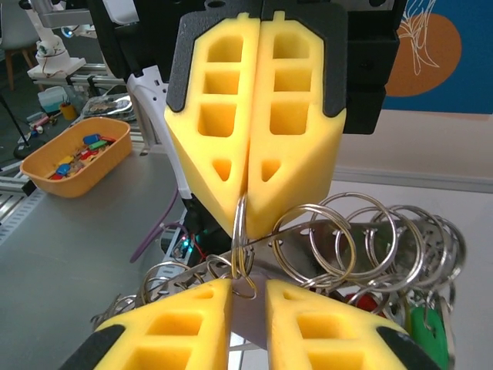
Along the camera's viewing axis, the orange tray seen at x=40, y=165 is 27.8in out.
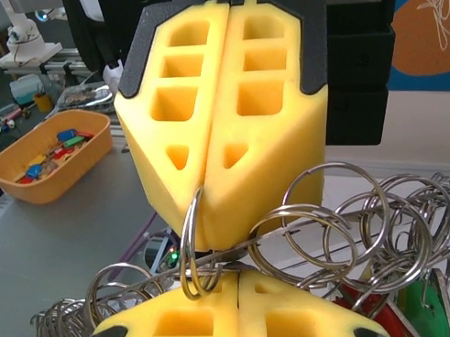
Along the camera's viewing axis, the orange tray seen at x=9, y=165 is 28.9in out.
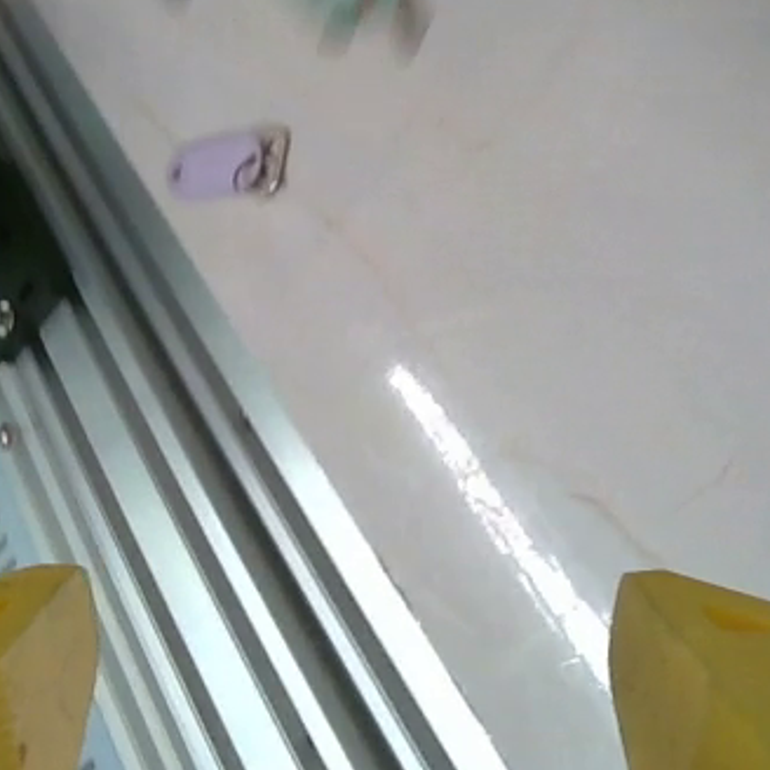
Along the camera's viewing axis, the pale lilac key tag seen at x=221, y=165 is 13.6in out.
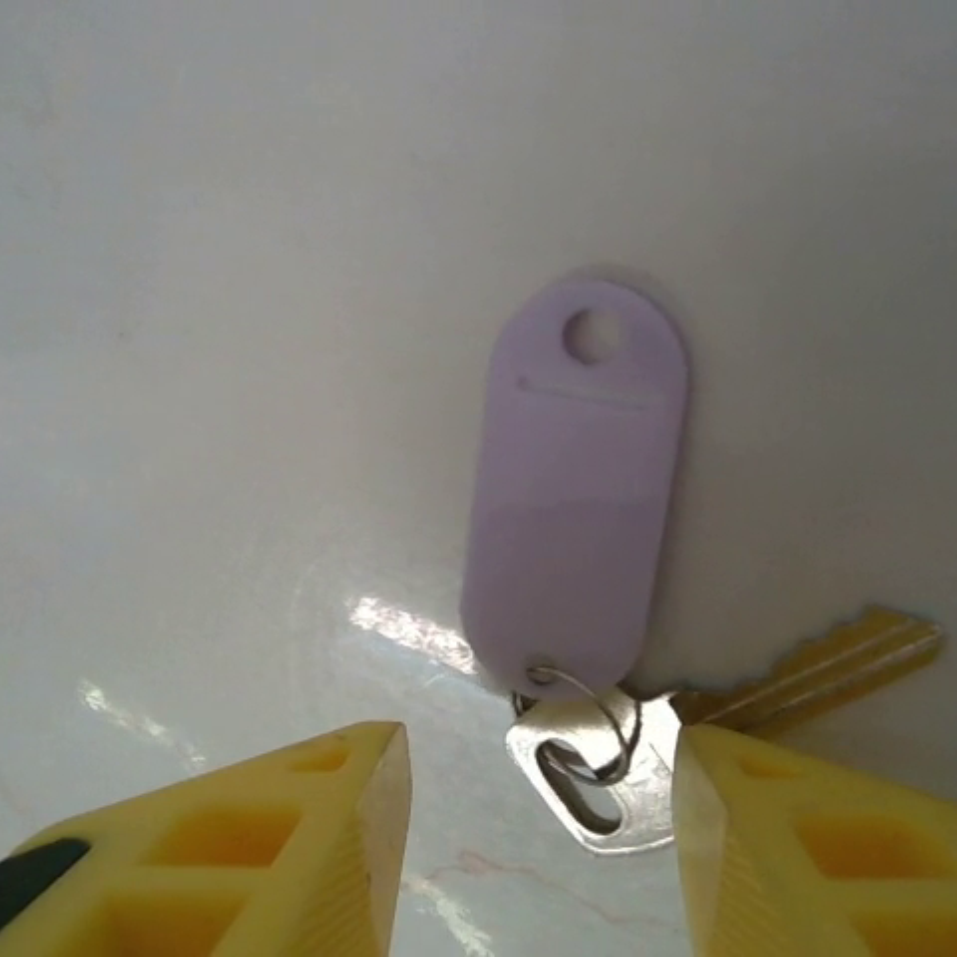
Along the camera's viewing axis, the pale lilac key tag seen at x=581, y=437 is 3.5in out.
